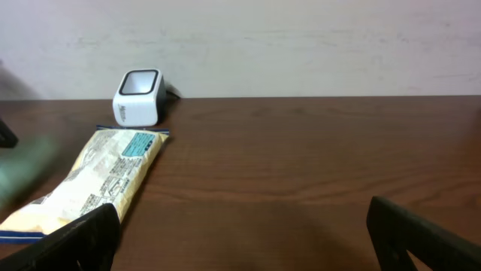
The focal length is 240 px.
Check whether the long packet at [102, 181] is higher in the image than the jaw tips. Yes.
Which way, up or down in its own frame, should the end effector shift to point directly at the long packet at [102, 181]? Down.
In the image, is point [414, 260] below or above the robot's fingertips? Below.
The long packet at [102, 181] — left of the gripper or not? Yes.
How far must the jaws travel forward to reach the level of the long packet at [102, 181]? 19.2 centimetres.
